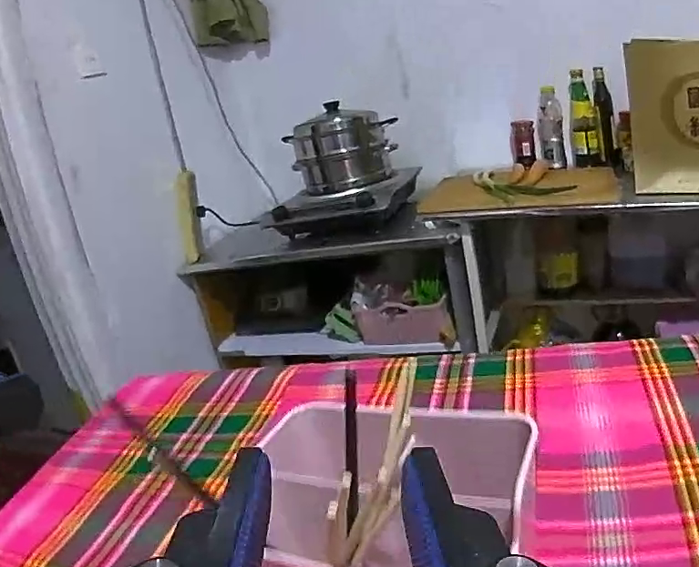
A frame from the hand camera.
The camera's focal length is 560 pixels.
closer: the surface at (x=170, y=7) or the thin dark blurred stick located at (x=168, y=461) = thin dark blurred stick located at (x=168, y=461)
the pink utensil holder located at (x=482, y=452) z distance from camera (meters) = 0.29
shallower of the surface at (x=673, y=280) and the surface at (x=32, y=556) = surface at (x=32, y=556)
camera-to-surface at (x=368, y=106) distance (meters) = 1.60
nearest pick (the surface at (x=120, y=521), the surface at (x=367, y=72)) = surface at (x=120, y=521)
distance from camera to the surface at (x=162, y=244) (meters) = 1.38
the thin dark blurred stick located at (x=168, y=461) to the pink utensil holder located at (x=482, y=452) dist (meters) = 0.38
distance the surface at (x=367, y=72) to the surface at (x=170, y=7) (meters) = 0.60
